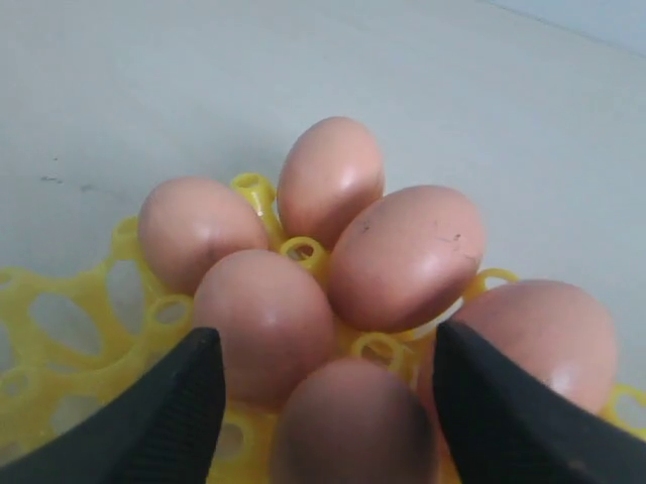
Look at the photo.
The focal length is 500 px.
Lining the jaws up with the brown egg at (333, 170) requires a translation of 0.4 centimetres right and 2.7 centimetres up.
In this image, the depth of the brown egg at (333, 170) is roughly 18.5 centimetres.
